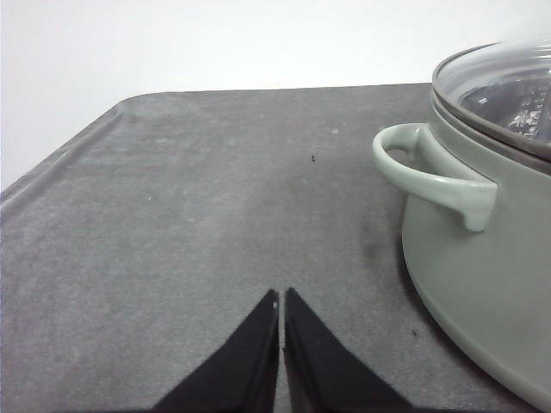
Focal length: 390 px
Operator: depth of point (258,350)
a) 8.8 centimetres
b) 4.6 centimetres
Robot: a
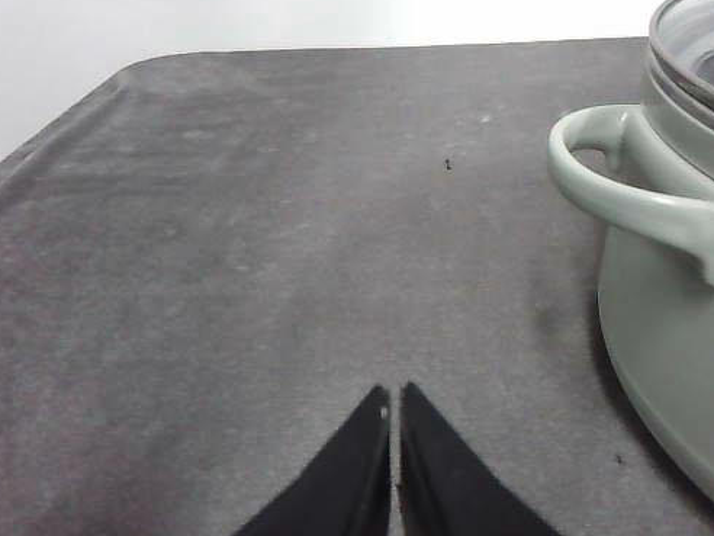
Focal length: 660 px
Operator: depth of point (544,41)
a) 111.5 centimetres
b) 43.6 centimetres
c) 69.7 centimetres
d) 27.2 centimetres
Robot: c
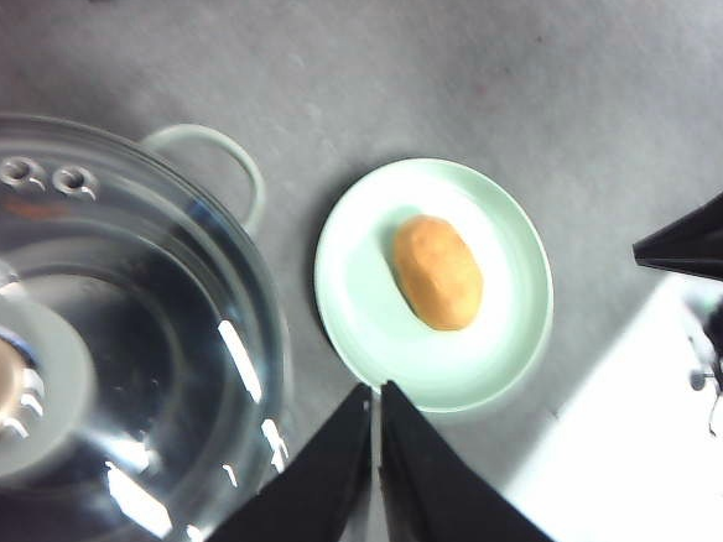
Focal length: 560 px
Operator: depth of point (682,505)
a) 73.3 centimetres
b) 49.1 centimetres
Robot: b
